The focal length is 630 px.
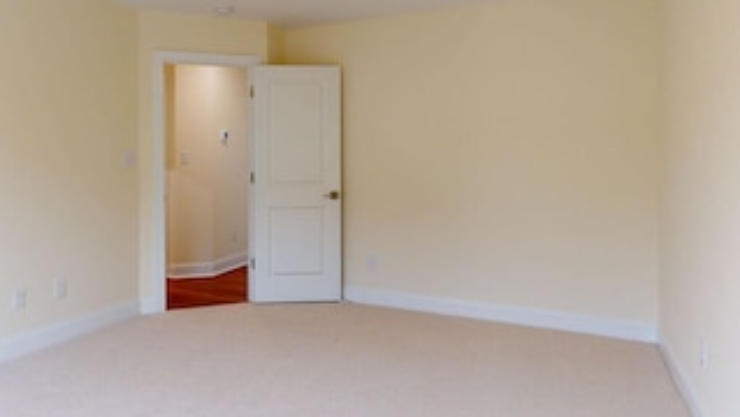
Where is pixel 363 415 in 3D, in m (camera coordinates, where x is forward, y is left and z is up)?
(3.18, 0.07, -0.99)

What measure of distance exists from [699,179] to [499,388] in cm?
144

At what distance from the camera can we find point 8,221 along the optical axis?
141 inches

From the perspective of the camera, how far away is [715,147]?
2913 millimetres

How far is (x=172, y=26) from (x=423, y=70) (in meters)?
2.05

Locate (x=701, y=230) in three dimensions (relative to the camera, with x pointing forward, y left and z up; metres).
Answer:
(3.21, -1.46, -0.08)

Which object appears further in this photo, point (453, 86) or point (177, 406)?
point (453, 86)

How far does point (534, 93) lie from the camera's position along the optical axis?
4.90 metres

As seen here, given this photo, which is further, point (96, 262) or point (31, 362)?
point (96, 262)

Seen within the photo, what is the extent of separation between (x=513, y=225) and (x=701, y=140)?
1.96m

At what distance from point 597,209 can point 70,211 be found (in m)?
3.69

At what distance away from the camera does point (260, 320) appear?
4834 mm

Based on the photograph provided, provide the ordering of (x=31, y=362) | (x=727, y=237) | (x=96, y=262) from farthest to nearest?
1. (x=96, y=262)
2. (x=31, y=362)
3. (x=727, y=237)

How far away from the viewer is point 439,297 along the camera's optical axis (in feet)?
17.3

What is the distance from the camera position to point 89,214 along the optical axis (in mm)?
4269

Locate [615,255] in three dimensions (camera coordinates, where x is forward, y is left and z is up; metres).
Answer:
(4.78, -1.63, -0.30)

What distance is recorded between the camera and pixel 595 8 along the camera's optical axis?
466cm

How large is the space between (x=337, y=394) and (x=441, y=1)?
9.69ft

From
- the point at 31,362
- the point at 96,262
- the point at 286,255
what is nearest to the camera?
the point at 31,362

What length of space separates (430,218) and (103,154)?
8.61 ft

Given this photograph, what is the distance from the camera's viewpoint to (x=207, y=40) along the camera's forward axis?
4.94 m

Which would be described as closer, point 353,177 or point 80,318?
point 80,318

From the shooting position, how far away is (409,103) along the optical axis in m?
5.26
